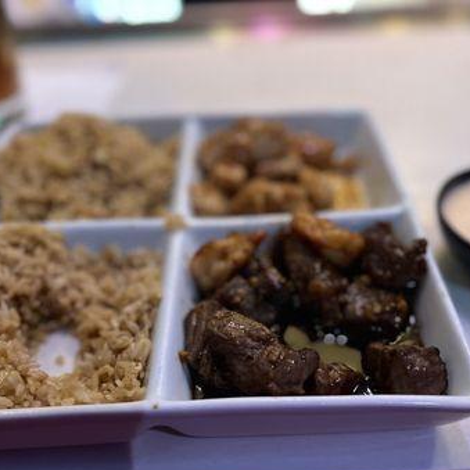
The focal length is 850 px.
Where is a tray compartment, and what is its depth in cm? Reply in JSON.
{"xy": [318, 408], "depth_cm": 29.2}
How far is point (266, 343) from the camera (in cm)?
32.2
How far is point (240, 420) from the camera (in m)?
0.30
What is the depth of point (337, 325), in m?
0.36
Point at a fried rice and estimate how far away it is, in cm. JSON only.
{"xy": [82, 172], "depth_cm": 45.2}
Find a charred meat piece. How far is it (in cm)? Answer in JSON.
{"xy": [254, 358], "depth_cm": 31.3}
